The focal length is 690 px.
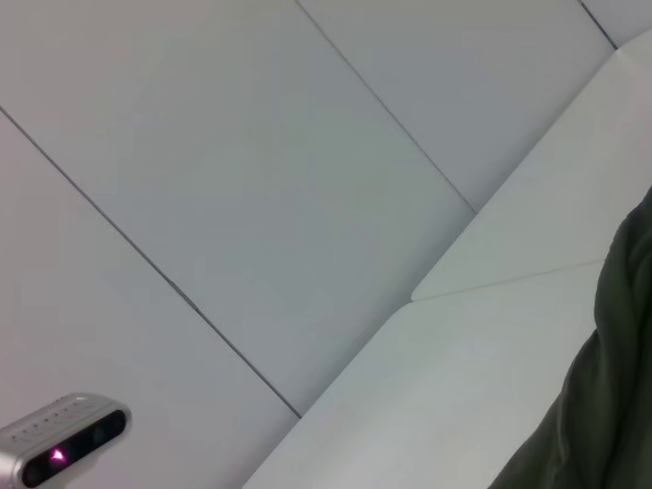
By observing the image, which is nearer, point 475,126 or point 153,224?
point 153,224

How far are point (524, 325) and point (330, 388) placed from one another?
0.322 m

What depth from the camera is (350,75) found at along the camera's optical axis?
3.052 ft

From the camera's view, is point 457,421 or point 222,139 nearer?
point 457,421

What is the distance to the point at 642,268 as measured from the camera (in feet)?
1.630

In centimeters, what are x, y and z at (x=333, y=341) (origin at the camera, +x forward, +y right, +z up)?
(88.8, 1.0, -12.4)

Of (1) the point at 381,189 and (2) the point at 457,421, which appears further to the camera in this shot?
(1) the point at 381,189

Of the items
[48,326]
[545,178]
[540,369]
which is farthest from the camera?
[545,178]

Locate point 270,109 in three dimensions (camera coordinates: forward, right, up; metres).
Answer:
(0.880, -0.070, 0.170)

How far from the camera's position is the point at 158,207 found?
32.06 inches

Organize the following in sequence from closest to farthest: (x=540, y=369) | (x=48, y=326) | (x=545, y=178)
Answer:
1. (x=540, y=369)
2. (x=48, y=326)
3. (x=545, y=178)

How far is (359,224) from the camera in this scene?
0.918 m

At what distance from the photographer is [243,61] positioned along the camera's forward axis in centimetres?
87.2

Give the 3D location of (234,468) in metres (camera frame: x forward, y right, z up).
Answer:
(0.823, -0.108, -0.266)

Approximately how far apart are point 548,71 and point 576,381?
2.365ft

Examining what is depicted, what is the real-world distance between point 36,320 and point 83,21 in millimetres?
340

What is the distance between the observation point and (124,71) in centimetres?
81.2

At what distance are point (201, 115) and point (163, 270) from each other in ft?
0.634

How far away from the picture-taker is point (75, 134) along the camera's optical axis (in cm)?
78.4

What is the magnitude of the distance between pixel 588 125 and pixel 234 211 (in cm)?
47.7

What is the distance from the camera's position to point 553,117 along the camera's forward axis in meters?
1.062

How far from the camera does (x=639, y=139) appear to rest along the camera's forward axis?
2.461ft
